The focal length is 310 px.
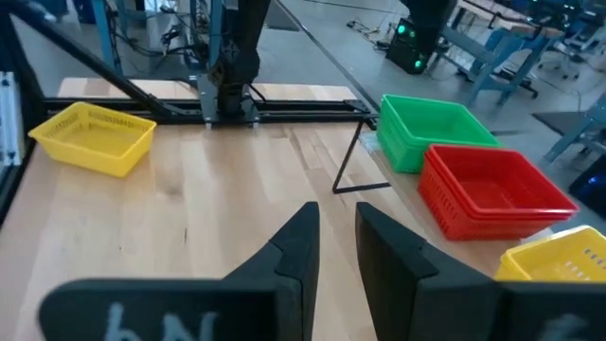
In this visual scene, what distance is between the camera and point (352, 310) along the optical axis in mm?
432

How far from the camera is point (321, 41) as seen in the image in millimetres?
3801

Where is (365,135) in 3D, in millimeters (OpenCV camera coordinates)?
(109, -54, 514)

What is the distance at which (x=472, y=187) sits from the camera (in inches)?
17.71

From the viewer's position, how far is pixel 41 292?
0.363 meters

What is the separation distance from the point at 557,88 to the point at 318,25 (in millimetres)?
3477

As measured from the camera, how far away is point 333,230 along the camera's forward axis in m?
0.535

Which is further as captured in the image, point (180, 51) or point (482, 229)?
point (180, 51)

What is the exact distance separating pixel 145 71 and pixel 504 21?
2.918 meters

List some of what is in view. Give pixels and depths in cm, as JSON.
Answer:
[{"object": "loose yellow basket", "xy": [93, 137], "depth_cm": 56.2}]

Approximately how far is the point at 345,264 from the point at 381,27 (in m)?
4.774

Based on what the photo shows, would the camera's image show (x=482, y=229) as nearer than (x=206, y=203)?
Yes

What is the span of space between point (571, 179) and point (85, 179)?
305.8 cm

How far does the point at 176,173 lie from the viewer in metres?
0.553

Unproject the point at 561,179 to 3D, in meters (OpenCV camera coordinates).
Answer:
(2.001, 0.088, 2.319)

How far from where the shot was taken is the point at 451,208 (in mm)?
363

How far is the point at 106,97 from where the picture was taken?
2.200ft
